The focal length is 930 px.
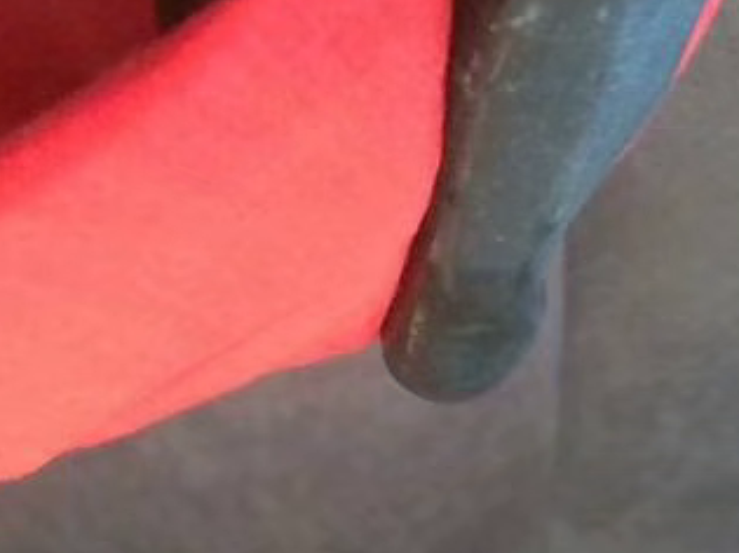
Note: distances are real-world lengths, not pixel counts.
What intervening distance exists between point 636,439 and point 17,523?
1.183 feet

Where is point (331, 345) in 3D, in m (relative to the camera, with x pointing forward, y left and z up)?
(0.081, 0.003, -0.006)

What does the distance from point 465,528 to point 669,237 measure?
23.3 cm

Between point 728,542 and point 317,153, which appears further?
point 728,542

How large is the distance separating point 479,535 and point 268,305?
1.846 ft

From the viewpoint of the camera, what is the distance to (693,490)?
59.7 centimetres

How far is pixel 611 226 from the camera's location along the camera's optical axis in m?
0.46

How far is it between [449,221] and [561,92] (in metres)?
0.01

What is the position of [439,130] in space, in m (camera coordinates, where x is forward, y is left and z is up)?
(0.063, -0.005, 0.010)

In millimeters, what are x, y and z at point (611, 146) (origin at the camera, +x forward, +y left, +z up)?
(65, -16, 9)

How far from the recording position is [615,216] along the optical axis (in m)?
0.46

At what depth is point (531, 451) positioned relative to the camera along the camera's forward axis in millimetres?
550

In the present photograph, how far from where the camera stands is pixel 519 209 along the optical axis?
0.07 m

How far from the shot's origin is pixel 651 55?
6.4 cm

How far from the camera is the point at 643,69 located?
6.4 cm

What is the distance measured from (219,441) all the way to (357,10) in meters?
0.43

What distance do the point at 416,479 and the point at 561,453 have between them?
0.09 m

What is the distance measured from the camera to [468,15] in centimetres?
6.1

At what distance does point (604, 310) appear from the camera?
48.8 cm

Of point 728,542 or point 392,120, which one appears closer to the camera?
point 392,120
